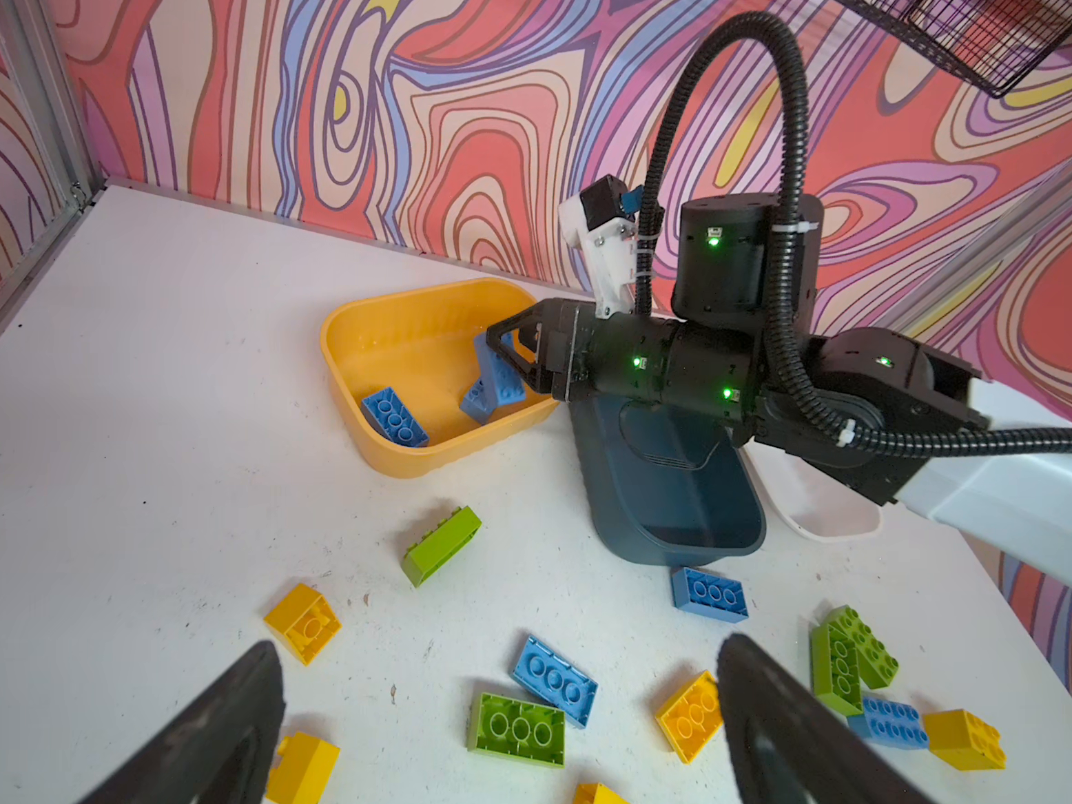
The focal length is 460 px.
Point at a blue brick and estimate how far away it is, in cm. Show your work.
Position in the image: (548, 676)
Opposite edges: (520, 655), (591, 707)
Size in pixels = √((591 − 520)² + (707 − 655)²) = 88 px
Physical size ≈ 6.5 cm
Distance from the camera = focal length × physical size ÷ size in pixels = 460 × 6.5 ÷ 88 = 34.0 cm
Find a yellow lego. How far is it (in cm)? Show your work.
Position in the image: (966, 738)
Opposite edges: (964, 710), (965, 769)
Size in pixels = √((965 − 964)² + (769 − 710)²) = 59 px
Physical size ≈ 5.1 cm
Distance from the camera = focal length × physical size ÷ size in pixels = 460 × 5.1 ÷ 59 = 39.8 cm
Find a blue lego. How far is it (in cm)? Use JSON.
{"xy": [708, 595], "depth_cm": 42.9}
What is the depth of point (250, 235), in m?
0.53
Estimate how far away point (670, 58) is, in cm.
50.8
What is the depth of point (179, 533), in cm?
33.7
